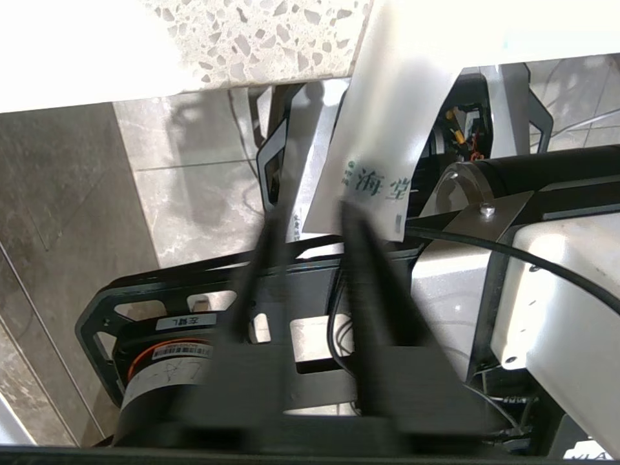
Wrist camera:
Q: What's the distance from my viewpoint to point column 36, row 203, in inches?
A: 23.7 in
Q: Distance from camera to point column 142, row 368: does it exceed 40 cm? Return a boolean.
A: False
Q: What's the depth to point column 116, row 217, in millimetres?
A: 918 mm
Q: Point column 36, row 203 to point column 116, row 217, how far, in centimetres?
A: 31.7 cm
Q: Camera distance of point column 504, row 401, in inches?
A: 14.7 in
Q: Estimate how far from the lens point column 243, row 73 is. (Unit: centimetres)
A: 13.6 cm
